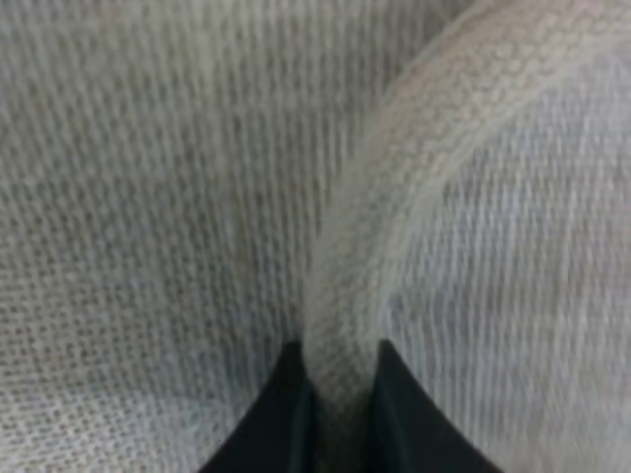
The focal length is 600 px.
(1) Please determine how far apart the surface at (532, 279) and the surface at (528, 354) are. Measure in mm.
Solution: Approx. 18 millimeters
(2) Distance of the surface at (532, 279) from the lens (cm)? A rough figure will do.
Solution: Approx. 12 centimeters
